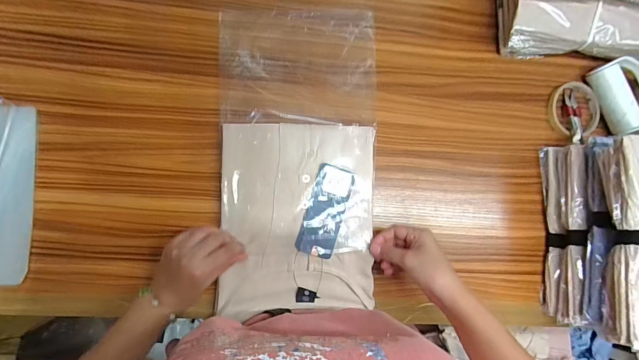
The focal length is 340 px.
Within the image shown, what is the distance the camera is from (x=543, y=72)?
1.827 feet

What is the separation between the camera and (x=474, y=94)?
547 millimetres

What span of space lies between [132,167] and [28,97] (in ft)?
0.484

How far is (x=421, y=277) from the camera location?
0.389m

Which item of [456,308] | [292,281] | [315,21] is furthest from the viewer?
[315,21]

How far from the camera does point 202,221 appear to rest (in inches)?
18.03

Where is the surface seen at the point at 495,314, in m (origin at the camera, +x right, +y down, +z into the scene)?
(0.261, 0.200, 0.492)

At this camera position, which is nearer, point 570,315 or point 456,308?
point 456,308

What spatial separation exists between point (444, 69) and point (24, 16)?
604mm

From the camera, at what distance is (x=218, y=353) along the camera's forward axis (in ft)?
0.721

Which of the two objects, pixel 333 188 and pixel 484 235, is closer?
pixel 333 188

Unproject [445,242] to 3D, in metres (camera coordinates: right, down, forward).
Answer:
(0.189, 0.094, 0.504)

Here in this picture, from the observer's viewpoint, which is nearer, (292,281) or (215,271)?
(215,271)

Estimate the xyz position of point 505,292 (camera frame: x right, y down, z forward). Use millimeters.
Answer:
(280, 170, 501)

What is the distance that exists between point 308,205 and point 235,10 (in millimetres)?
306

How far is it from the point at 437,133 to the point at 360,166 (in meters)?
0.150

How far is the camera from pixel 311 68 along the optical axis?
1.592 feet

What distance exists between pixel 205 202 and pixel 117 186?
122mm

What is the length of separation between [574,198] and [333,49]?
16.03 inches

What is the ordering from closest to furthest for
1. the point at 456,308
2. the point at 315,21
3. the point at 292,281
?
the point at 456,308
the point at 292,281
the point at 315,21

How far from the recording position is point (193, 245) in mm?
390

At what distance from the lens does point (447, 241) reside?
1.656 feet

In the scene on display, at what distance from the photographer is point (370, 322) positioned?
13.32 inches
